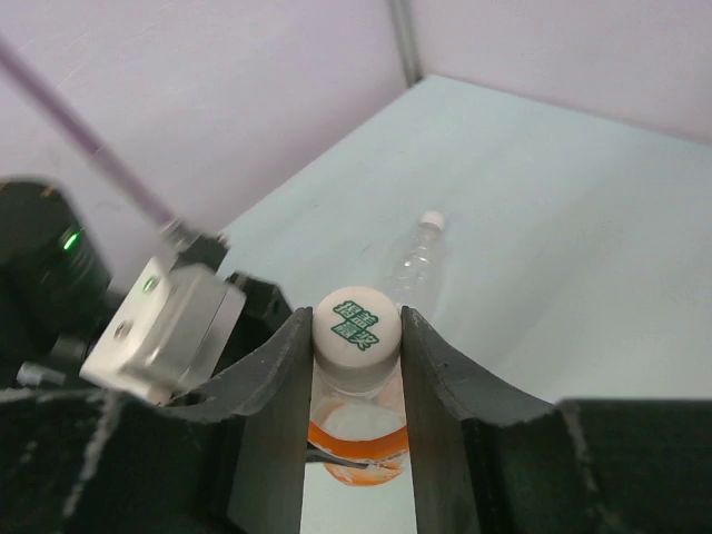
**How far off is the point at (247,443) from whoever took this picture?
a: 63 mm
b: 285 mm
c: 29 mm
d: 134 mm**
a

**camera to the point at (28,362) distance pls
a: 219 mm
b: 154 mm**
a

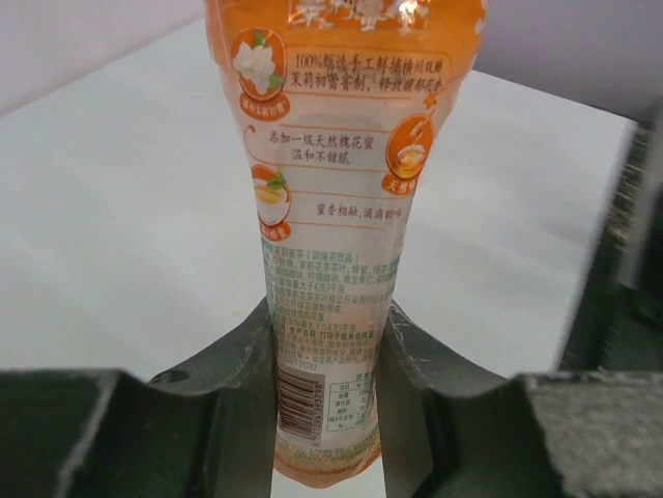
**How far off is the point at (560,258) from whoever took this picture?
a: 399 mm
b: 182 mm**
a

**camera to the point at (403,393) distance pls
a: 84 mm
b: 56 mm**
a

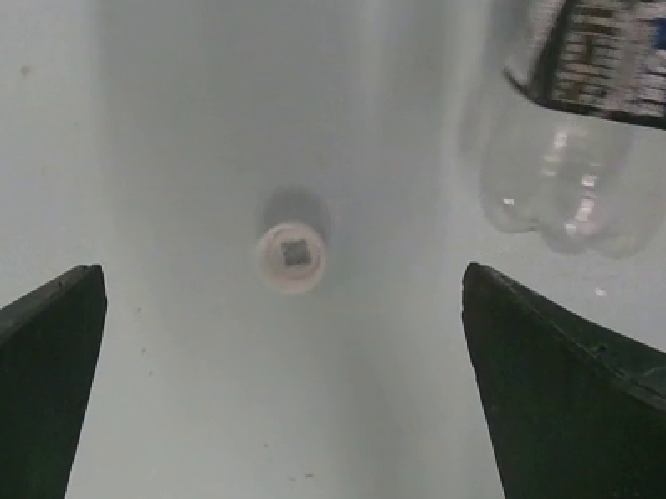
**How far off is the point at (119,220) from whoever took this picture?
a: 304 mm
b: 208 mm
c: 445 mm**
a

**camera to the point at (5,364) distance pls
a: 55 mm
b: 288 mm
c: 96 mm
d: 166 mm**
c

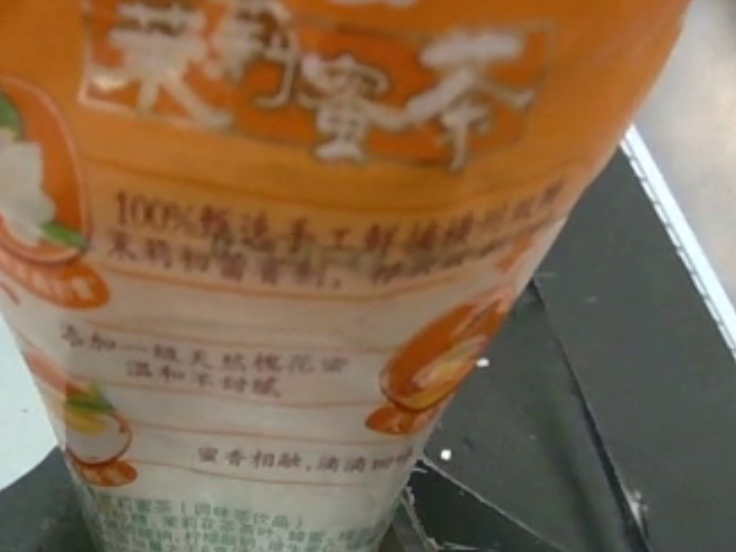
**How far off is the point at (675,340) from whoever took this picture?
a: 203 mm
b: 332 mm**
b

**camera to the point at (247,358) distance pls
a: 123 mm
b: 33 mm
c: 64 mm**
c

